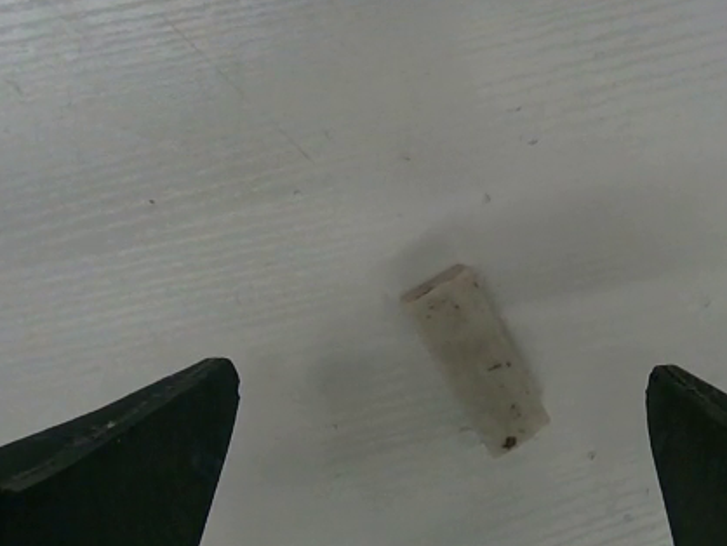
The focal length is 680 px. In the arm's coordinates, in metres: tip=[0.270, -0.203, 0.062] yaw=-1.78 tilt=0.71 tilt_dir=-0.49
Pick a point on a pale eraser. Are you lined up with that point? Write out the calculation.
Pale eraser: at (466, 338)
Spot straight below the gripper: (411, 333)
Offset right in the image ≈ 0.015 m
Offset up in the image ≈ -0.002 m
Image right, in the arm's axes = (cos(yaw), sin(yaw)) = (cos(-1.78), sin(-1.78)) = (-0.208, -0.978)
Image up, in the arm's axes = (-sin(yaw), cos(yaw)) = (0.978, -0.208)
Move = offset right × image right + offset up × image up = 0.015 × (-0.208, -0.978) + (-0.002) × (0.978, -0.208) = (-0.005, -0.014) m
Goal = tip + move = (0.270, -0.203) + (-0.005, -0.014) = (0.265, -0.217) m
Distance to move = √((-0.005)² + (-0.014)²) = 0.015 m
Lined up (within 0.02 m)? 0.015 < 0.02, so yes
